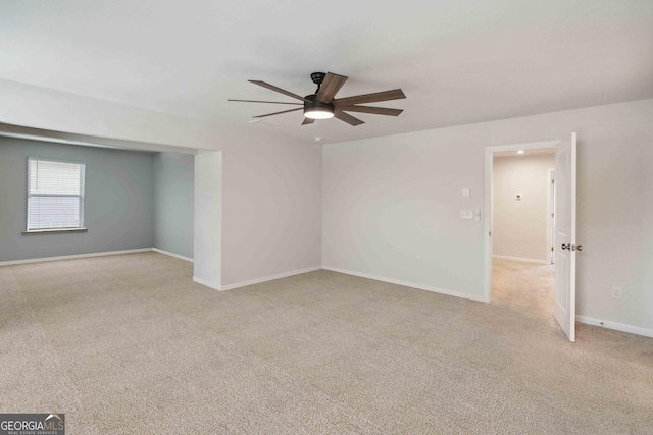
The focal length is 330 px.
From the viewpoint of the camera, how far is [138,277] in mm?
5559

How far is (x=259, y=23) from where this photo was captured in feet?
6.70

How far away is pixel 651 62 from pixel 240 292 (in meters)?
4.98

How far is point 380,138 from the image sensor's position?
5516mm

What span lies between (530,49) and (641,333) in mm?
3244

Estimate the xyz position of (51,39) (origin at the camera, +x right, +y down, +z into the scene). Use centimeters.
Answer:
(-192, -124, 227)

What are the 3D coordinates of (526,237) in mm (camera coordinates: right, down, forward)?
(4615, 470, 7500)

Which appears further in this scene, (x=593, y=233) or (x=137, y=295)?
(x=137, y=295)

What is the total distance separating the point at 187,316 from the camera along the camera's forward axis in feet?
12.4

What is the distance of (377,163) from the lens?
220 inches

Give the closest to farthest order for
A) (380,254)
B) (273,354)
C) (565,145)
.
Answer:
1. (273,354)
2. (565,145)
3. (380,254)

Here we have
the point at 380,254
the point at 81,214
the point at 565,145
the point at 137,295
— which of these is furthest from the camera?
the point at 81,214

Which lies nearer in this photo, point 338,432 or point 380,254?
point 338,432

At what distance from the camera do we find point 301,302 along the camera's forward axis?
4.36 m

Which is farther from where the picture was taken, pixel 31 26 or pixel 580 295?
pixel 580 295

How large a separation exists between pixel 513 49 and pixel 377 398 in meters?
2.66

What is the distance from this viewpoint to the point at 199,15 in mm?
1959

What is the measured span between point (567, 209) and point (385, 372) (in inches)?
101

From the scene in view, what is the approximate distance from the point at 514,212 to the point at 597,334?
15.7 feet

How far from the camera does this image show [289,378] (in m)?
2.50

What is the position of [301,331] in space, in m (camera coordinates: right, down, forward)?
(-0.26, 1.19, 3.39)

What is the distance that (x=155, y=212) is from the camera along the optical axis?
8.31m

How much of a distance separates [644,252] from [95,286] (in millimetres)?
7090
